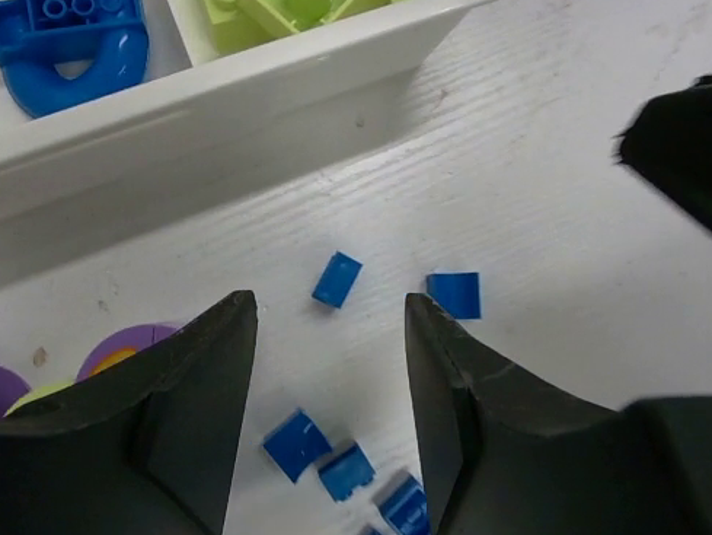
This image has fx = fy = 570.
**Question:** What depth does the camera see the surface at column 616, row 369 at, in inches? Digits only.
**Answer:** 8.0

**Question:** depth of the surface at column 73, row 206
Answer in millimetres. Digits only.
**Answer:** 183

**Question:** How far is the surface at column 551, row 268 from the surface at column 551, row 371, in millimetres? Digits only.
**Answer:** 36

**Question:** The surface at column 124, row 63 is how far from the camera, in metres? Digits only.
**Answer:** 0.169

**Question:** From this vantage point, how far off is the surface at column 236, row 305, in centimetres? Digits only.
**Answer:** 13.1

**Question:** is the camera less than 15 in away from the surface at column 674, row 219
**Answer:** yes

